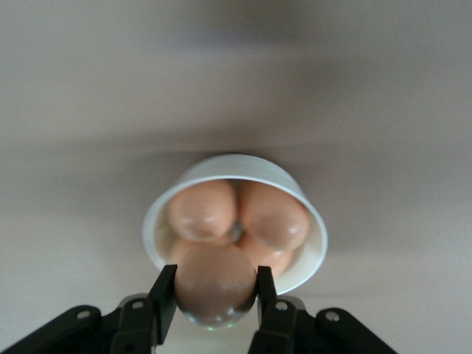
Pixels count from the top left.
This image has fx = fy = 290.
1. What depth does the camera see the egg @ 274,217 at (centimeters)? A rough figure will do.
17 centimeters
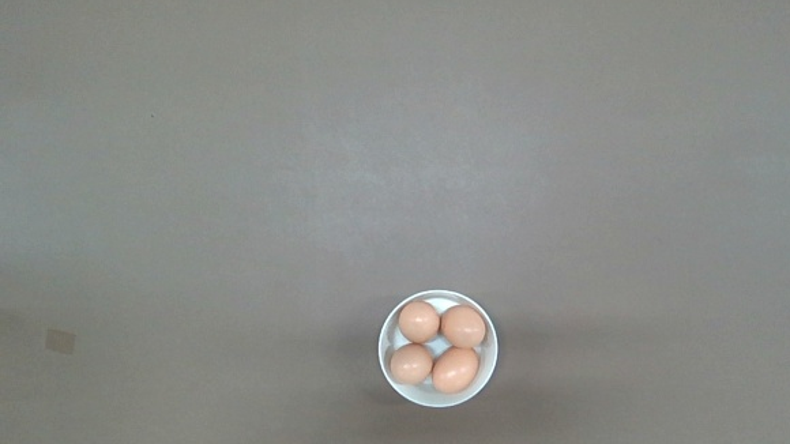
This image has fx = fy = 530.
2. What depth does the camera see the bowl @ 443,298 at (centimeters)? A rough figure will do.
55 centimeters
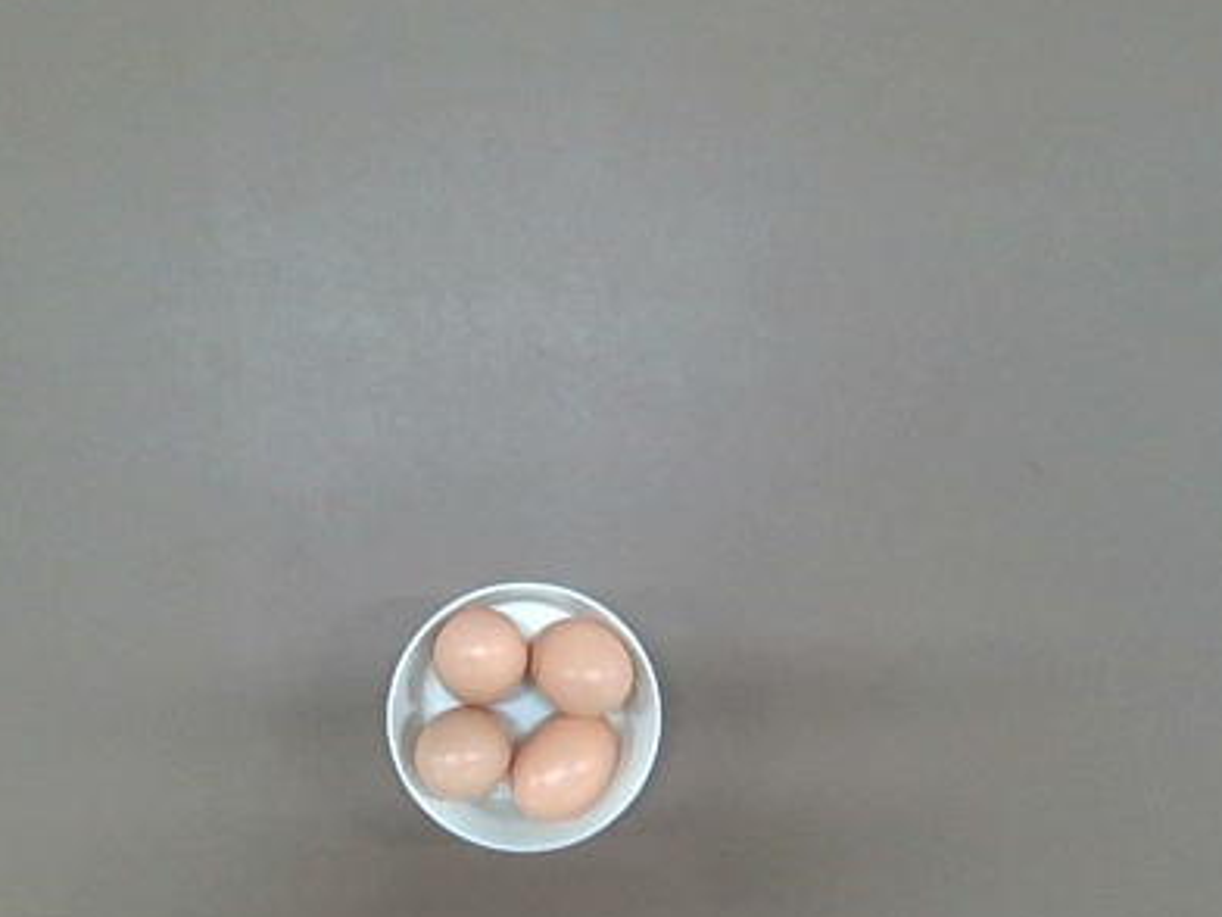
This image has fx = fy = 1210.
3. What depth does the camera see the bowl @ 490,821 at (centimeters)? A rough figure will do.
54 centimeters
